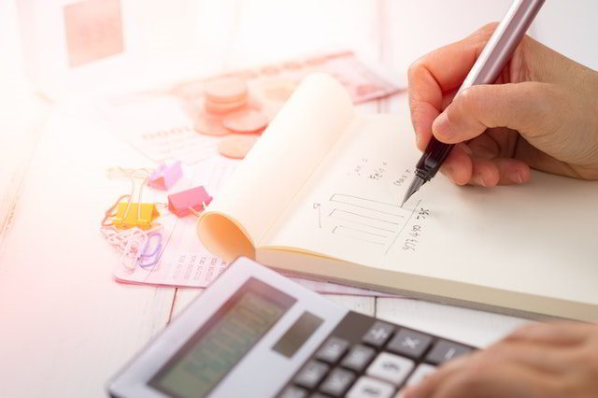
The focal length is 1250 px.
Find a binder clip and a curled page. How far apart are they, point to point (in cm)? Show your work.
Binder clip: at (135, 215), depth ≈ 58.7 cm
Curled page: at (276, 167), depth ≈ 57.9 cm
Offset in the image plane ≈ 7.0 cm
Depth offset = 58.7 - 57.9 = 0.8 cm
Straight-line distance = √(offset in the image plane² + depth offset²) = √(7.0² + 0.8²) = 7.0 cm
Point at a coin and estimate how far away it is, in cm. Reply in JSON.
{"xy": [245, 120], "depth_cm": 66.7}
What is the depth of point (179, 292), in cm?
54.6
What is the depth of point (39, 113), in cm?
68.4
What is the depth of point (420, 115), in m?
0.604
